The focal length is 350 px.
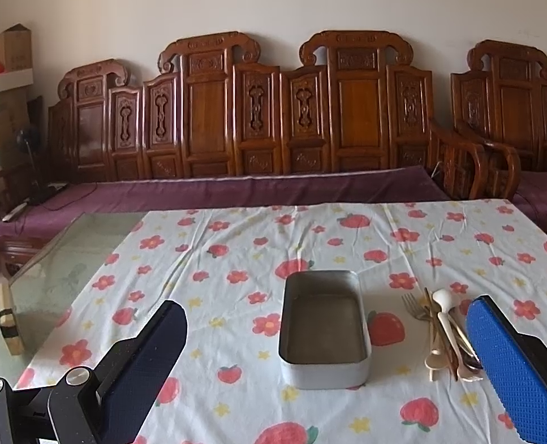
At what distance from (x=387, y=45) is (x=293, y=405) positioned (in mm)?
1493

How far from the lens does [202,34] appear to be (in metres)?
1.51

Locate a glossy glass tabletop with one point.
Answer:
[62,266]

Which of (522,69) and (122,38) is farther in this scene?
(122,38)

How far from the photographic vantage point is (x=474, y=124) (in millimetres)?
1397

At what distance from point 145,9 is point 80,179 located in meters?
0.98

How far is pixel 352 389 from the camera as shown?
1.382ft

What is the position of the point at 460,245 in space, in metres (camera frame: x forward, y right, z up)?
(0.700, 0.417, -0.058)

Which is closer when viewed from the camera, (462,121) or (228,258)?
(228,258)

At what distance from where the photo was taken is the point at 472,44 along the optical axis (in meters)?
1.32

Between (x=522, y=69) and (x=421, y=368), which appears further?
(x=522, y=69)

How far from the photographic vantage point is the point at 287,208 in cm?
95.4

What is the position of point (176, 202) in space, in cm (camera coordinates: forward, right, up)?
(136.5, -39.4, 7.6)

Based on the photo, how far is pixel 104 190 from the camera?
157.7 centimetres

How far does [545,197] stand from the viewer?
1.03m

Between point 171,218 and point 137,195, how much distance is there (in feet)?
2.00

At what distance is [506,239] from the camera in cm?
69.2

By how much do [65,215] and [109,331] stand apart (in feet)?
3.32
